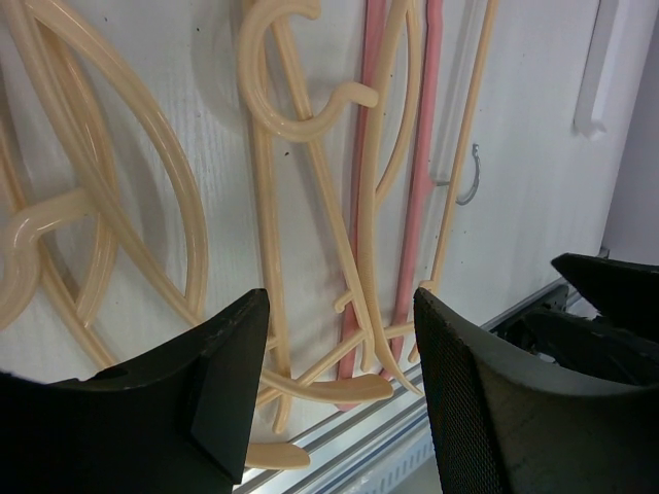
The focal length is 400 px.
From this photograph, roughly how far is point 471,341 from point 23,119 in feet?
0.541

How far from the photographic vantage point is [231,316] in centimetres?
11.6

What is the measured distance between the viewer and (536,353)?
51.9 centimetres

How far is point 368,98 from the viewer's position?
8.69 inches

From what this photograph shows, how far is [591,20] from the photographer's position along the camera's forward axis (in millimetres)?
437

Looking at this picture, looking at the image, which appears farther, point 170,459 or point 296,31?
point 296,31

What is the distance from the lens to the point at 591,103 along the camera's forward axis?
0.460 metres

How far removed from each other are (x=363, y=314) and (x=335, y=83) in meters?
0.143

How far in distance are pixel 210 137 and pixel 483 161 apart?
257 millimetres

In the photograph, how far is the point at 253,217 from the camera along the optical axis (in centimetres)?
21.5

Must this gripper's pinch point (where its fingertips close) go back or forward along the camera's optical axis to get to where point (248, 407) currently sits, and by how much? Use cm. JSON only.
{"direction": "back", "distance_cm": 2.8}

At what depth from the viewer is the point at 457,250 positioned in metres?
0.367

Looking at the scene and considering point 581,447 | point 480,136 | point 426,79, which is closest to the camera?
point 581,447

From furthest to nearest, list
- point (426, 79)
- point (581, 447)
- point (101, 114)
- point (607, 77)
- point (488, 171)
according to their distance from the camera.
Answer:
1. point (607, 77)
2. point (488, 171)
3. point (426, 79)
4. point (101, 114)
5. point (581, 447)

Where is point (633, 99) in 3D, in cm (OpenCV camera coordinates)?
(45.6, -22.7, 60.7)

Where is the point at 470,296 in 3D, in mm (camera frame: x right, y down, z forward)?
(137, 50, 408)

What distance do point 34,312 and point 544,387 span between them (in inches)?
7.08

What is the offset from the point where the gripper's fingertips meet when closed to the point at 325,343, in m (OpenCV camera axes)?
(-0.007, 0.047, 0.128)

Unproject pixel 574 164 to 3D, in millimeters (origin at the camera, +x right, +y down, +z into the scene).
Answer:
(305, -107, 508)

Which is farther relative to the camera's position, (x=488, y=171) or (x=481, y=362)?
(x=488, y=171)

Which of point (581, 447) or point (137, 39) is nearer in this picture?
point (581, 447)

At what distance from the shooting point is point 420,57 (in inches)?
10.50

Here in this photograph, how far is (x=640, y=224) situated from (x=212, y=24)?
775 millimetres

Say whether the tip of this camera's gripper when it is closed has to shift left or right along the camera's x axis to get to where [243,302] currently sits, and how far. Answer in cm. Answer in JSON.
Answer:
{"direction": "left", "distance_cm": 3.1}

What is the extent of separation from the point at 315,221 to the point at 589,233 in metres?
0.559

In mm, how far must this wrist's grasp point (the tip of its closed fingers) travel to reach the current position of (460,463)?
72

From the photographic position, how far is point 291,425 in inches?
10.88
